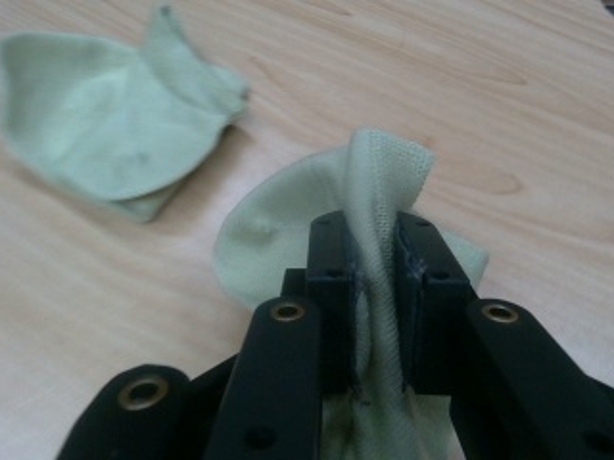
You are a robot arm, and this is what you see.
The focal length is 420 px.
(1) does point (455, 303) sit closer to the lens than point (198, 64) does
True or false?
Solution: True
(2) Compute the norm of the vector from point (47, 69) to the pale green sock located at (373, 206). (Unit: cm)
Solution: 16.1 centimeters
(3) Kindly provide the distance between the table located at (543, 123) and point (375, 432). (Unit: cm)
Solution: 17.4 centimeters
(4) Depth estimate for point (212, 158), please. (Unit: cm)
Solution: 17.9 centimeters
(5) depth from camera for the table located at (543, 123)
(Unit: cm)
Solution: 19.1 centimeters
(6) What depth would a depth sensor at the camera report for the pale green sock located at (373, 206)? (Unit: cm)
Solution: 10.2 centimeters
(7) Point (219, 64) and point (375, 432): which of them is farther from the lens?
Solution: Point (219, 64)
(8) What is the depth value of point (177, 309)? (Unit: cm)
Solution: 14.9 centimeters
